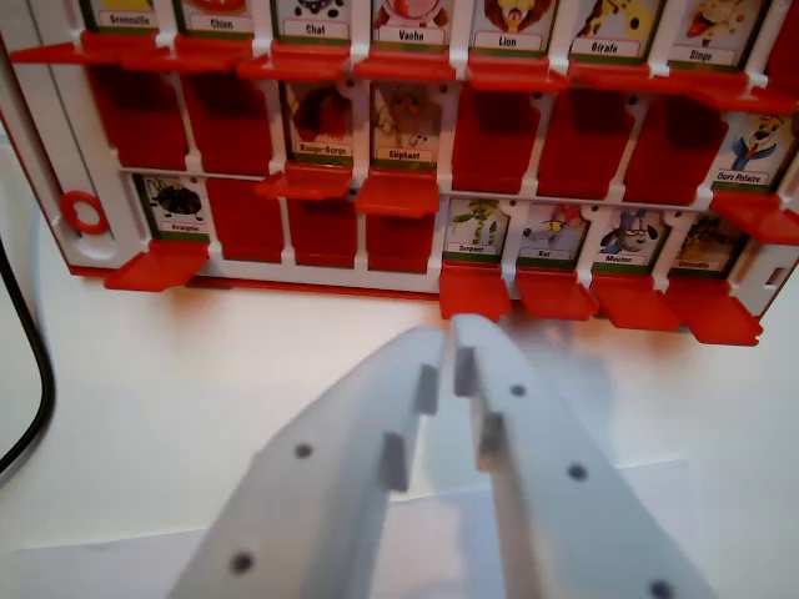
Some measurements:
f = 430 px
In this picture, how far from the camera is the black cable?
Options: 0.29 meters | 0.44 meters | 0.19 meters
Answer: 0.19 meters
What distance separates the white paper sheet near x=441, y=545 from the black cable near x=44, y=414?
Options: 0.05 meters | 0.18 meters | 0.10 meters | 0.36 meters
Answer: 0.18 meters
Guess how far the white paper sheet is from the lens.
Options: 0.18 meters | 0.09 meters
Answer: 0.18 meters
